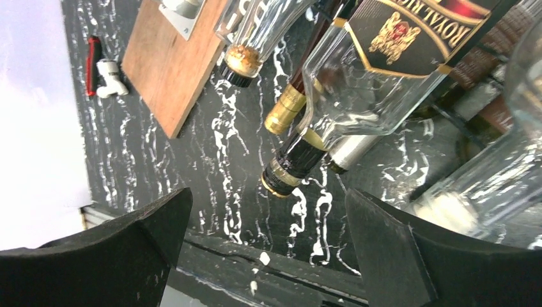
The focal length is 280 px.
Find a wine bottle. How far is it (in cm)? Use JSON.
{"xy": [367, 83], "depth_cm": 14.8}
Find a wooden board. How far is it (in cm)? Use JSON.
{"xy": [168, 63], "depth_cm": 49.8}
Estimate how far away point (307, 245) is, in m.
0.396
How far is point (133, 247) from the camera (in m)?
0.087
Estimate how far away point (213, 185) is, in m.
0.493
